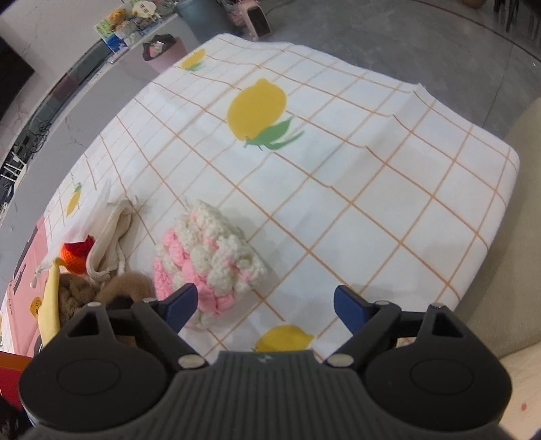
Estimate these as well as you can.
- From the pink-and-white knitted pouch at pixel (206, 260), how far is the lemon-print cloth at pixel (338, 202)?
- 10.7 cm
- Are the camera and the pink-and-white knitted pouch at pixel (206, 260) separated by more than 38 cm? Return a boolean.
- false
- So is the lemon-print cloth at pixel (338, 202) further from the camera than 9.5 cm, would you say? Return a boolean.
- true
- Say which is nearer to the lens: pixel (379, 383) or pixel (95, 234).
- The closer one is pixel (379, 383).
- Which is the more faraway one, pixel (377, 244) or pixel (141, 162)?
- Farther: pixel (141, 162)
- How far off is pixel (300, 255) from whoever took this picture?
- I'd estimate 18.5 cm.
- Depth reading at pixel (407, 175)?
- Roughly 17.9 cm.
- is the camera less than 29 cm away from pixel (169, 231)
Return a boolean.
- true
